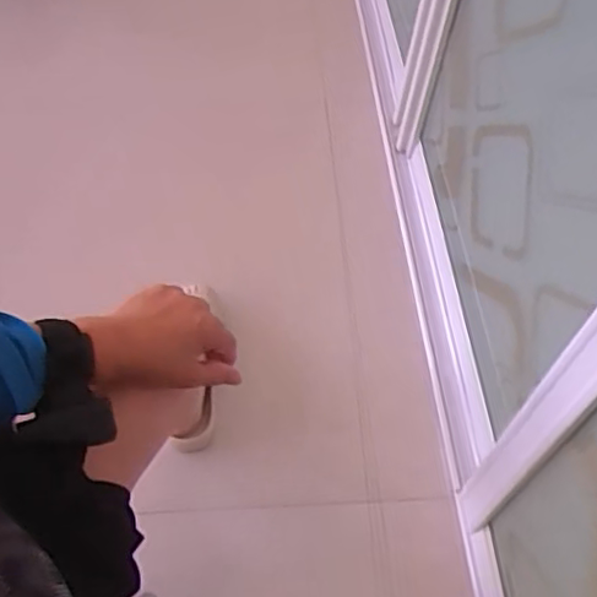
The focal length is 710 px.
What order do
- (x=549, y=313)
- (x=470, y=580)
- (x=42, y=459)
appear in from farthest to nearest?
(x=470, y=580) → (x=549, y=313) → (x=42, y=459)

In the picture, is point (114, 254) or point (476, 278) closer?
point (476, 278)

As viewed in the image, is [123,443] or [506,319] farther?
[506,319]

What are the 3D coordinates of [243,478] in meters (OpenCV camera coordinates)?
(-0.076, 0.245, 1.005)

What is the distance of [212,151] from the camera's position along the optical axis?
1.81m

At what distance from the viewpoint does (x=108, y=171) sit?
2061 mm

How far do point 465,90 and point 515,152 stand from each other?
0.22 m

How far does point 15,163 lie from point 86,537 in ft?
5.90

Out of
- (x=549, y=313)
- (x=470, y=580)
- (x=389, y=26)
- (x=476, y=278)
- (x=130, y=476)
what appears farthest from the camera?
(x=389, y=26)

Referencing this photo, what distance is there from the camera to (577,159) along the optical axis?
2.426 feet

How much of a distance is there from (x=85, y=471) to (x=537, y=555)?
48.8 cm

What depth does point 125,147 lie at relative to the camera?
2.01m

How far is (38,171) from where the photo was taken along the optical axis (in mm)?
2123

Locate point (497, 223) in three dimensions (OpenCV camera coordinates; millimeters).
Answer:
(264, -100, 946)

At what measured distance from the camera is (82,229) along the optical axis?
2195mm

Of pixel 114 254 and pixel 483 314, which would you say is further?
pixel 114 254

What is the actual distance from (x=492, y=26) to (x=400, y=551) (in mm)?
724

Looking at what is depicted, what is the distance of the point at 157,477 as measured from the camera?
38.88 inches

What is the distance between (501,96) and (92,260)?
5.074 feet

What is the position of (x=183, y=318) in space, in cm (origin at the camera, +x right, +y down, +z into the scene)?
(-9.7, 1.6, 60.1)

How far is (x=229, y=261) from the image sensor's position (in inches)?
80.18

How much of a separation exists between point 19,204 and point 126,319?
1801mm

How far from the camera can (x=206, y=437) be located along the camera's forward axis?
1.01 m
